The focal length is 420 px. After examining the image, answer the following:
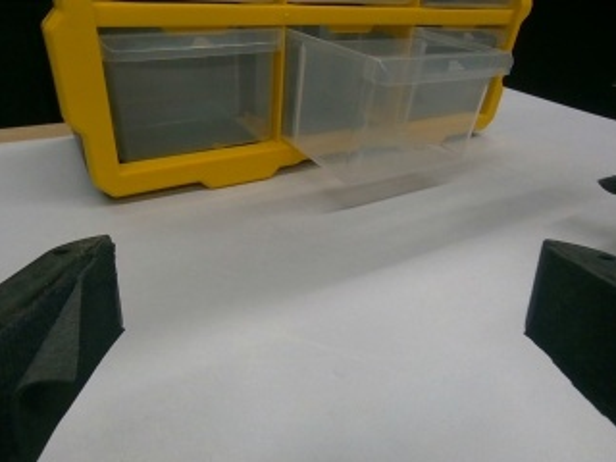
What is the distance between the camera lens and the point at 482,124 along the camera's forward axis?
44.7 cm

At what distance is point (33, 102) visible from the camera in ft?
4.324

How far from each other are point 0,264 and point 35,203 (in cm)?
6.9

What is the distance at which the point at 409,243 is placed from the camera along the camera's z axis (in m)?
0.270

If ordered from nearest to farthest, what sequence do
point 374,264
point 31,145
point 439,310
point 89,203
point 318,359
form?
point 318,359
point 439,310
point 374,264
point 89,203
point 31,145

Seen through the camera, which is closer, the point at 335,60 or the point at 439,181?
the point at 335,60

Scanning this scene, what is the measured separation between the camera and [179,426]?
0.489 ft

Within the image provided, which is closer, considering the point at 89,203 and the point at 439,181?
the point at 89,203

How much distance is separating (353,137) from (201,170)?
108 millimetres

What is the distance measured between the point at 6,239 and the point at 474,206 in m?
0.314

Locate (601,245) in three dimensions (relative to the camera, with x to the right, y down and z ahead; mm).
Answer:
(196, 10, 291)

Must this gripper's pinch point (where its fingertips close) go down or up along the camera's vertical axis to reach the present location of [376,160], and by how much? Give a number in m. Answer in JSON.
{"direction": "up", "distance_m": 0.055}

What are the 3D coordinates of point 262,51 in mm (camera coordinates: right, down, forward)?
(-31, -120, 277)

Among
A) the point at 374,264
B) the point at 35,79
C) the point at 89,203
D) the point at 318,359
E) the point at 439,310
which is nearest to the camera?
the point at 318,359

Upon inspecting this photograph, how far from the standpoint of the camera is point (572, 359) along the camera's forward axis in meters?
0.088

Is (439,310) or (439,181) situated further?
(439,181)

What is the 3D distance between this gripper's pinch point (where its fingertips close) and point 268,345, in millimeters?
87

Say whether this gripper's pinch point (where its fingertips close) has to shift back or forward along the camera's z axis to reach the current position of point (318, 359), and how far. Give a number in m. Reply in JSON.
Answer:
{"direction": "forward", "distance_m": 0.069}

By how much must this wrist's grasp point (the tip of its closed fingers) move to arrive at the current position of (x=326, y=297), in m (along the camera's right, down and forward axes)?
(0.007, 0.027, 0.105)

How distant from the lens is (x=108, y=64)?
0.233 m

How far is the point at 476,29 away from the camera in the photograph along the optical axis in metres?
0.383

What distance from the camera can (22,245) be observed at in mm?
228

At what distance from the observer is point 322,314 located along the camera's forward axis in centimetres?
20.7

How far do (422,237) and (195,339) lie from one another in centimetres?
16.1

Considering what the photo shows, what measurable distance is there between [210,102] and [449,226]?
18.4cm

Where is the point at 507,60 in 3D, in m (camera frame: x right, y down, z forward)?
(0.140, -0.120, 0.302)

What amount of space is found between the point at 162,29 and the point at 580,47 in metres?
1.298
